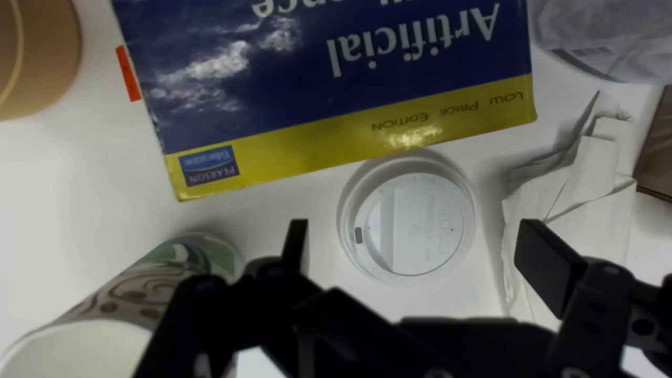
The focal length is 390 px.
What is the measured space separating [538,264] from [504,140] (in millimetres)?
121

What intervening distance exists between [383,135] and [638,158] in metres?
0.186

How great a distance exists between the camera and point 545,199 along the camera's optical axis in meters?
0.239

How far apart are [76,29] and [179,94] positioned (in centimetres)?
7.6

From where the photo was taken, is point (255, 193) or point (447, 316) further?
point (447, 316)

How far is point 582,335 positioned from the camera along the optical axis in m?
0.081

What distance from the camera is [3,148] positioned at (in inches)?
8.52

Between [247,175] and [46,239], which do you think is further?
[46,239]

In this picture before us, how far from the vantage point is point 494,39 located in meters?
0.181

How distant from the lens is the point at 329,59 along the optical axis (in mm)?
177

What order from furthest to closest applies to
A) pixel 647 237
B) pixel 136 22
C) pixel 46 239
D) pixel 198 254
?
pixel 647 237
pixel 46 239
pixel 198 254
pixel 136 22

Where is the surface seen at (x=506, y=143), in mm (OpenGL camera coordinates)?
(106, 30, -243)

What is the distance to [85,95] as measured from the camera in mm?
212

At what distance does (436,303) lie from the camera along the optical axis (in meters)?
0.269

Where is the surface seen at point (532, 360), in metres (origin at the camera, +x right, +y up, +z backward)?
(0.042, -0.037, -0.083)

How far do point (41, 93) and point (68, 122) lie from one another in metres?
0.028

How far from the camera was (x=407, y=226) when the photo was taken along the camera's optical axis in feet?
0.816

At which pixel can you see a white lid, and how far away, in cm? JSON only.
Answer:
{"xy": [415, 226], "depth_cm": 24.9}
